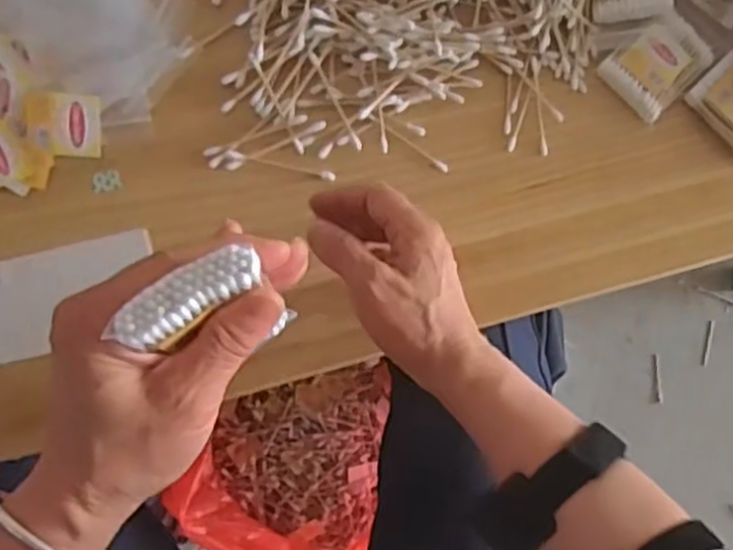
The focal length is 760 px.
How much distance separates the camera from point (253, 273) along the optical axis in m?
0.304

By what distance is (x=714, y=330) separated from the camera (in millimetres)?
1031

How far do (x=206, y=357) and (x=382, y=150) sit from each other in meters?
0.279

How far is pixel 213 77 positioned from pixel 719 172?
0.369 m

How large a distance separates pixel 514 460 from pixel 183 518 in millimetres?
549

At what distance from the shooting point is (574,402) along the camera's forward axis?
3.266 ft

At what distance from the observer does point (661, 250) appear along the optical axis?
0.543m

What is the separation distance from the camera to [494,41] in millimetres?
561

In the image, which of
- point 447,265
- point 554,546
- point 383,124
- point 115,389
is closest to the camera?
point 115,389

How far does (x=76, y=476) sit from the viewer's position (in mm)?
305

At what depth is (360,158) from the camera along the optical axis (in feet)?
1.808

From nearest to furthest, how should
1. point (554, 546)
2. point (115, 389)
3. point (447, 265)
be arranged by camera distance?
point (115, 389) → point (554, 546) → point (447, 265)

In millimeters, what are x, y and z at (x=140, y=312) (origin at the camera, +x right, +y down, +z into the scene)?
(-80, 16, 299)

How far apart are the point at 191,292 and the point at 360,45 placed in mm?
316

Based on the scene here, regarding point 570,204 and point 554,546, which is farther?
point 570,204

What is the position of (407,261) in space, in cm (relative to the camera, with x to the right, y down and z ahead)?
(2.4, -0.6, 41.0)

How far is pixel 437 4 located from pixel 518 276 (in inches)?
7.85

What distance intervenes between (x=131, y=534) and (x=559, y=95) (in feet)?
1.406

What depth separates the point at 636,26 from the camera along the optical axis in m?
0.565

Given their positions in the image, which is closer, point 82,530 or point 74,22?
point 82,530

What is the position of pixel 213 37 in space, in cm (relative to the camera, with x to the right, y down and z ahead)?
(-9.7, -15.7, 56.4)

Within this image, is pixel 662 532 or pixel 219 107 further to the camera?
pixel 219 107

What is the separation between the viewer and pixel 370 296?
1.315 ft
